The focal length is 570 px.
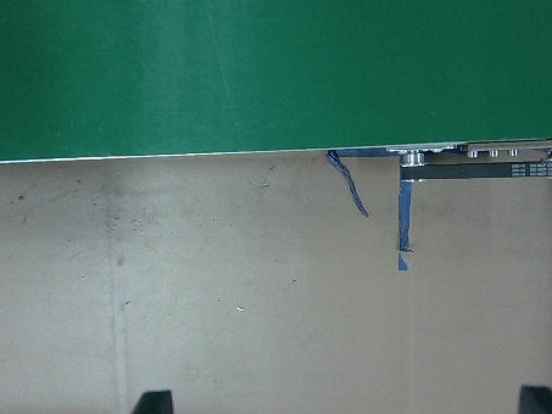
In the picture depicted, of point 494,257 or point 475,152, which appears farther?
point 494,257

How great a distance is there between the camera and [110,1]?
1.335ft

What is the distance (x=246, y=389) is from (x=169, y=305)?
99mm

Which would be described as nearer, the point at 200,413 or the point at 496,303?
the point at 496,303

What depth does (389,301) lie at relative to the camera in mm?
480

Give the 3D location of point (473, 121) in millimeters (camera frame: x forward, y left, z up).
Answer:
(390, -138, 60)

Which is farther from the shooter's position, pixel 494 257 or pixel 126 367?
pixel 126 367

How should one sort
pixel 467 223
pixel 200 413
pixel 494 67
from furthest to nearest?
1. pixel 200 413
2. pixel 467 223
3. pixel 494 67

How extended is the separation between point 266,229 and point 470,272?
17.6 cm

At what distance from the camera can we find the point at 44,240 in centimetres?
50.2

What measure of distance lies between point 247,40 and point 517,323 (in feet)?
1.05

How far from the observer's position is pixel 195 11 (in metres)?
0.40

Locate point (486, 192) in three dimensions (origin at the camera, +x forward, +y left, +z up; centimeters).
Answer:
(46.3, -17.5, 1.2)

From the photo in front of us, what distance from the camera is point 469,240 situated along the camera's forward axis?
1.538ft

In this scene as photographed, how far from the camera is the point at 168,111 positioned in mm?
409

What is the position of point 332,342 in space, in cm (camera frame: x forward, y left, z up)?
(48.8, -4.8, -11.7)

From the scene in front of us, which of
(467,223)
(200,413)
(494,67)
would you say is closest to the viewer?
(494,67)

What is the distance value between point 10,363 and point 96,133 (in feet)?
0.80

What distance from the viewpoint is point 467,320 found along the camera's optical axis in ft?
1.56

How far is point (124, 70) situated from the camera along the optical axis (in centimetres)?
41.0

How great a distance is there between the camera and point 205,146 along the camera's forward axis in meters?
0.41

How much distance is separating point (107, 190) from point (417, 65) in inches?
10.90

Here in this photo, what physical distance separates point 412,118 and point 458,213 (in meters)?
0.12
